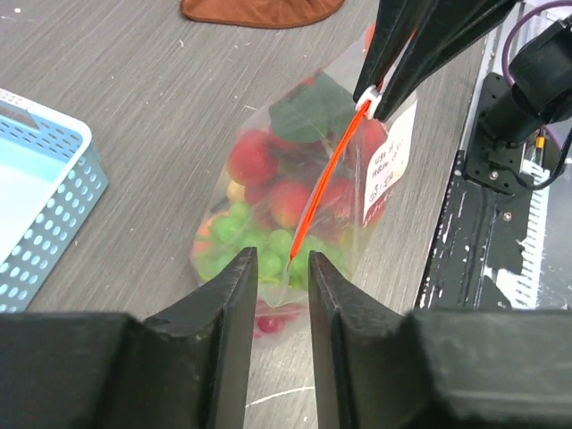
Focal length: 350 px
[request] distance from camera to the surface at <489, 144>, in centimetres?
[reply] approximately 47 cm
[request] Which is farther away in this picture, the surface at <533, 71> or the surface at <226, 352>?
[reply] the surface at <533, 71>
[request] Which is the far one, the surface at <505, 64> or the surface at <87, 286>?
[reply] the surface at <505, 64>
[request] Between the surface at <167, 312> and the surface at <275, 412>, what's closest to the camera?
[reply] the surface at <167, 312>
